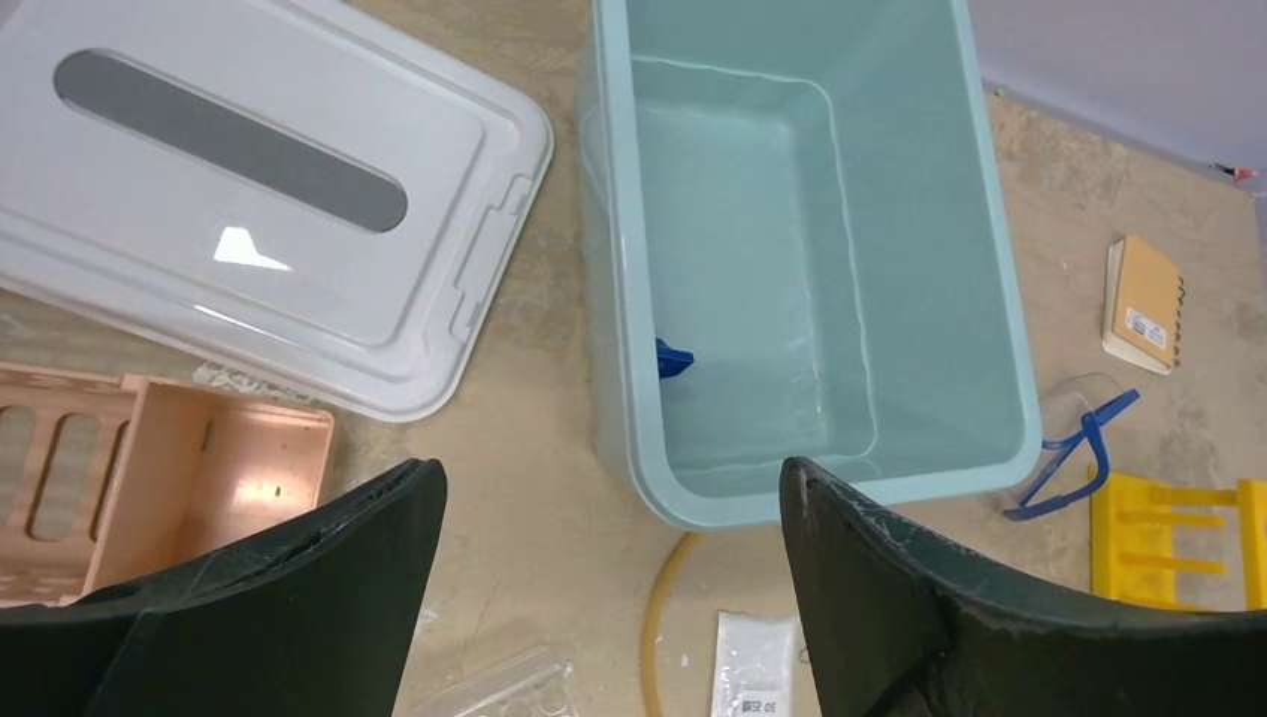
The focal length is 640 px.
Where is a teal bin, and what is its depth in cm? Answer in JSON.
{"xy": [798, 247], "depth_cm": 45.6}
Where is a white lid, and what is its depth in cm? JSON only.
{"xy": [310, 269], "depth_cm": 33.5}
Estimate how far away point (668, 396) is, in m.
0.40
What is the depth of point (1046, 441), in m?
0.49
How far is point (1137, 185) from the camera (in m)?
0.61
